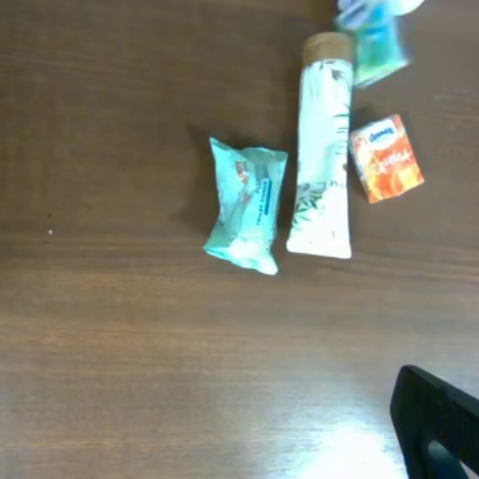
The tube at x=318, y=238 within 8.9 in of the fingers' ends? no
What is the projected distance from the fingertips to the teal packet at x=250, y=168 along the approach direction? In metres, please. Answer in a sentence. The approach depth from the fingertips to the teal packet at x=250, y=168 is about 0.306 m.
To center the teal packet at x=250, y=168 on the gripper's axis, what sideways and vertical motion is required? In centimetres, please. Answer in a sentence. In the tool frame, pointing the fingers straight at the teal packet at x=250, y=168 calls for a shift of 6.1 cm right and 4.1 cm down.
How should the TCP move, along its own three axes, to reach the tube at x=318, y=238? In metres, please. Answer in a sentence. The fingertips will meet the tube at x=318, y=238 after a gripper-frame move of 0.126 m right, 0.104 m down and 0.291 m forward.
